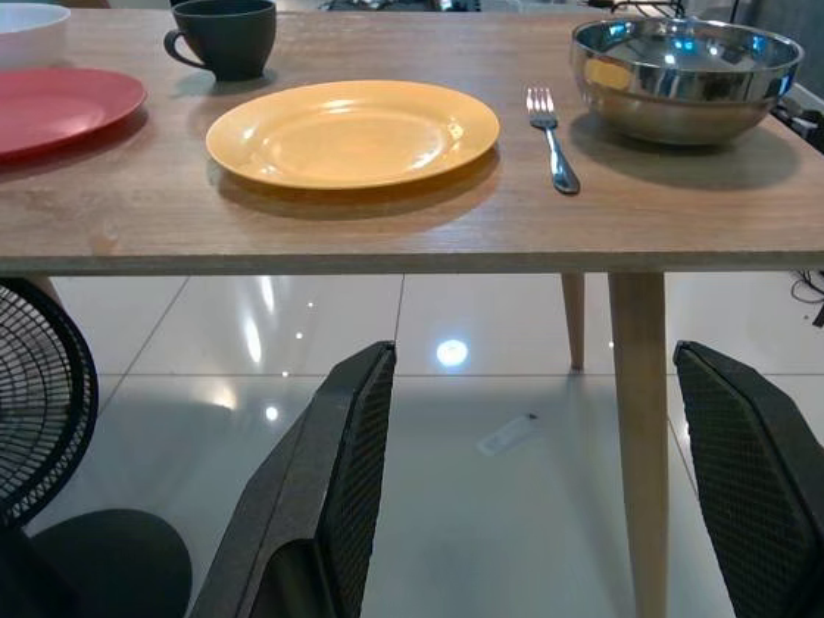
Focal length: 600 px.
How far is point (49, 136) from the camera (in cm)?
45.2
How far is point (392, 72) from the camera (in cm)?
58.7
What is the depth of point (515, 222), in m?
0.349
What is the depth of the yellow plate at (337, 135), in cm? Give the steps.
True span ≈ 19.9 cm
Opposite edges: (206, 135), (496, 135)
Span in pixels = 496 − 206 = 290 px
Depth = focal length × true span / span in pixels = 600 × 19.9 / 290 = 41.2 cm
